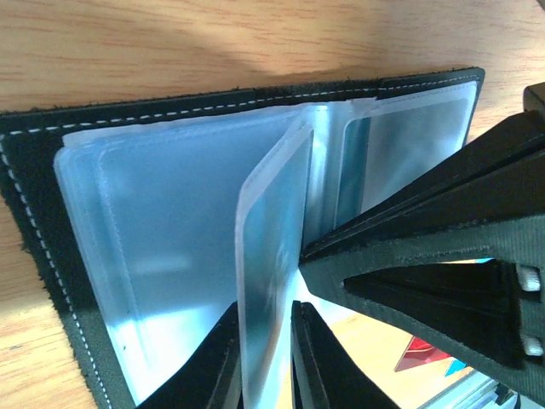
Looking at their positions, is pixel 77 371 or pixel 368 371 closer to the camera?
pixel 77 371

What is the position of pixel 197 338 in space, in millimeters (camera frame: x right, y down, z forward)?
(-25, 47, 113)

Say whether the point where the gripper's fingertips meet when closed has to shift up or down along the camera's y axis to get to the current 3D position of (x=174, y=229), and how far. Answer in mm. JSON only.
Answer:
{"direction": "up", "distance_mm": 27}

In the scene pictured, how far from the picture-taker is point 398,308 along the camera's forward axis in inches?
3.95

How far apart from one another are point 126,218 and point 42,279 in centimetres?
2.7

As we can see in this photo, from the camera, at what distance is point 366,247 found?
91 millimetres

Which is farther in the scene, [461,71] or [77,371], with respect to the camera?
[461,71]

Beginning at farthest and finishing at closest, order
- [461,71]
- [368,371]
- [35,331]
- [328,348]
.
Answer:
[368,371] > [461,71] > [35,331] > [328,348]

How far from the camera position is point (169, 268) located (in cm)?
9.5

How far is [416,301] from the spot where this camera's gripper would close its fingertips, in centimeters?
4.6

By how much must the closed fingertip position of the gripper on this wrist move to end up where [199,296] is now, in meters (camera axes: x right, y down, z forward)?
(-0.023, -0.004, 0.010)

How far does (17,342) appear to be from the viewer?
8.7cm

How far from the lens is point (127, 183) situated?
76mm

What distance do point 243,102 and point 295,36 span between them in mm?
23

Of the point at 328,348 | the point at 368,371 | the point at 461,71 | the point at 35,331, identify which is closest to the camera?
the point at 328,348

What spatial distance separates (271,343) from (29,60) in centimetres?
8.6

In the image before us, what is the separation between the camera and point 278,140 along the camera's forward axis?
0.088 meters

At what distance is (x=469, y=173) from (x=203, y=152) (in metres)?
0.068

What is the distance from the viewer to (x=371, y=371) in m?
0.208

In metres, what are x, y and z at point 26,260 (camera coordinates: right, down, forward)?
(-0.058, 0.014, 0.079)

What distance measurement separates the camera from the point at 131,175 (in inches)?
2.97

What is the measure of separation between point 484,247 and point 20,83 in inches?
3.91

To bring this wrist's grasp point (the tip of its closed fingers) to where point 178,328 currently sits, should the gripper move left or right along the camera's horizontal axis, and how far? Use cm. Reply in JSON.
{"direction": "left", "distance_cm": 3.0}

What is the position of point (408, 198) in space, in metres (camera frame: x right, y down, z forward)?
(0.039, -0.001, 0.095)

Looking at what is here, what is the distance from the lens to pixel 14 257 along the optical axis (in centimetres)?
7.7

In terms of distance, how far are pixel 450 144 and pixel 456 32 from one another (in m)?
0.039
